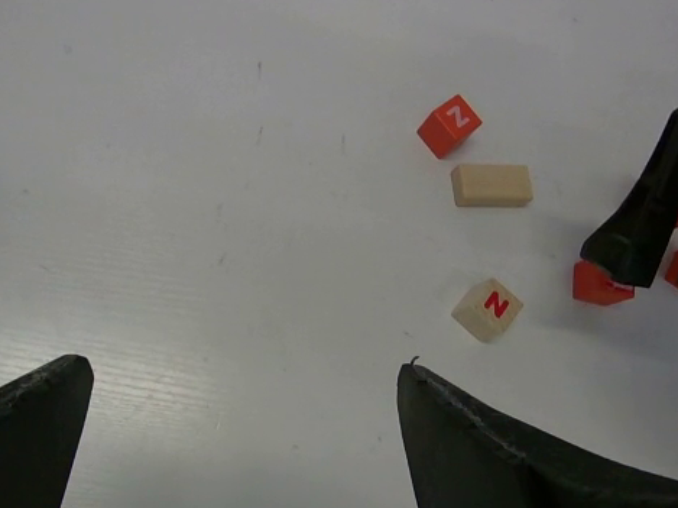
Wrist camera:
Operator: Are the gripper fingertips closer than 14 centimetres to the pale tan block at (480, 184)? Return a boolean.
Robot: false
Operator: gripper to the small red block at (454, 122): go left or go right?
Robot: right
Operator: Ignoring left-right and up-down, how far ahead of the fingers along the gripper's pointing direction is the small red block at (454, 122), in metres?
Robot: ~0.29 metres
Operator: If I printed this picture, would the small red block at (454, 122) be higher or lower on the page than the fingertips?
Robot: higher
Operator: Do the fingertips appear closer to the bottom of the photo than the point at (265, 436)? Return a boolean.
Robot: false
